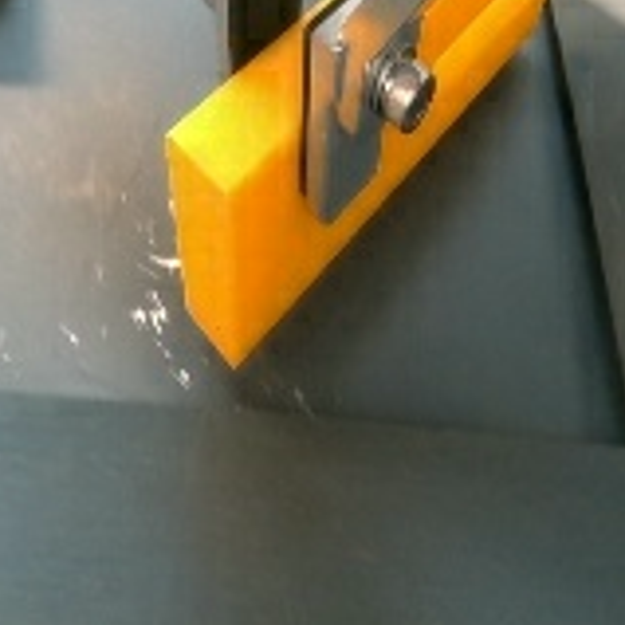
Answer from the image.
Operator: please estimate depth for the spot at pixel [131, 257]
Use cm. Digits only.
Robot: 18.9
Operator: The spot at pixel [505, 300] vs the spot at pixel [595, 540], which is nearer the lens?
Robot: spot at pixel [595, 540]
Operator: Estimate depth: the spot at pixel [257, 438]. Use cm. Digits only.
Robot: 15.3
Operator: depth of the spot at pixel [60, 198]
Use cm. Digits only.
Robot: 19.4
